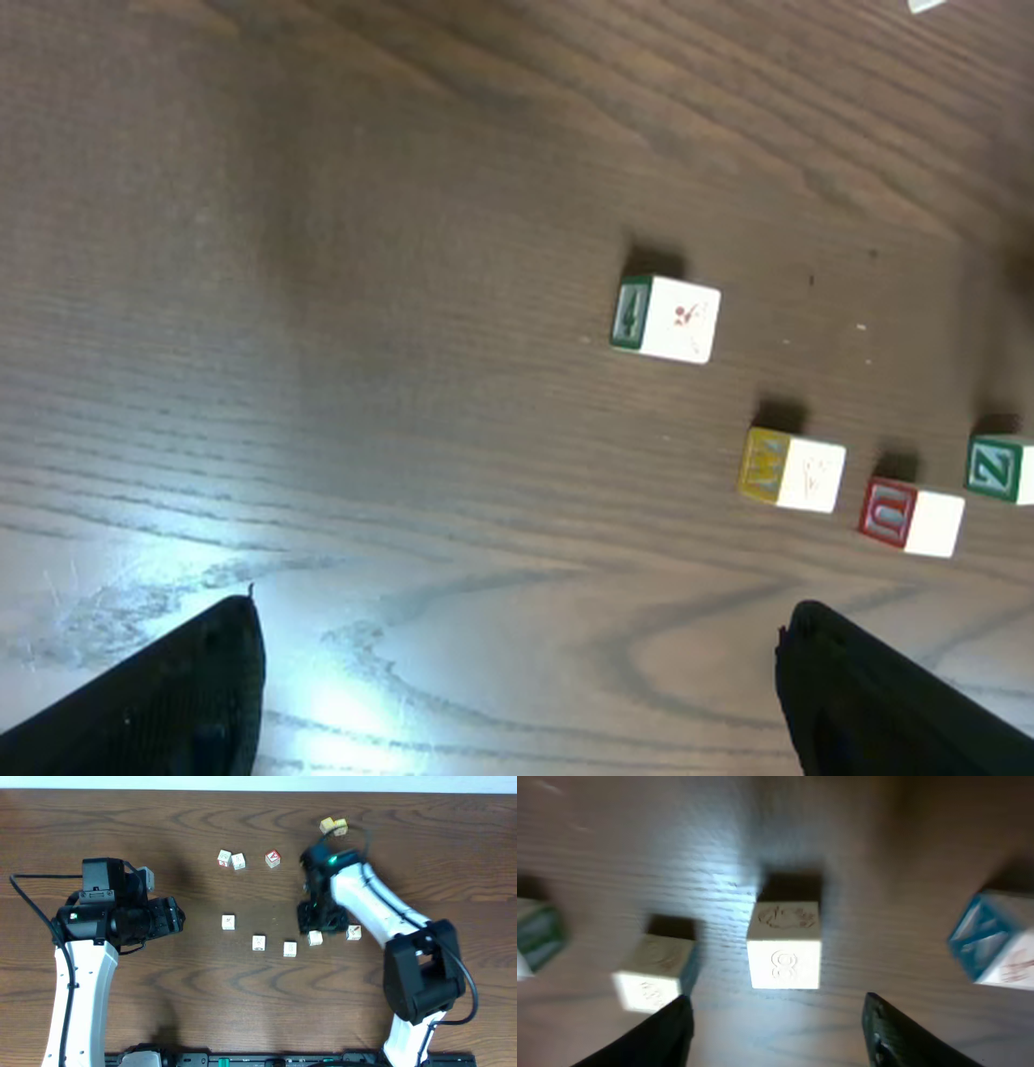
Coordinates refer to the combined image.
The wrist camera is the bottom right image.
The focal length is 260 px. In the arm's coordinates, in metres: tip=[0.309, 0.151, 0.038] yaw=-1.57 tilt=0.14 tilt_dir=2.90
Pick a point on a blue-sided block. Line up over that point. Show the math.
Blue-sided block: at (994, 941)
Spot straight below the gripper: (774, 975)
Gap right in the image ≈ 0.088 m
Gap up in the image ≈ 0.017 m
Image right, in the arm's axes = (cos(yaw), sin(yaw)) = (cos(-1.57), sin(-1.57)) = (0.001, -1.000)
Image up, in the arm's axes = (-sin(yaw), cos(yaw)) = (1.000, 0.001)
Move = gap right × image right + gap up × image up = 0.088 × (0.001, -1.000) + 0.017 × (1.000, 0.001) = (0.017, -0.088) m
Target = tip + move = (0.309, 0.151) + (0.017, -0.088) = (0.326, 0.063) m
Distance to move = √(0.017² + (-0.088)²) = 0.090 m
Lined up before the move (within 0.02 m)? 0.090 ≥ 0.02, so no
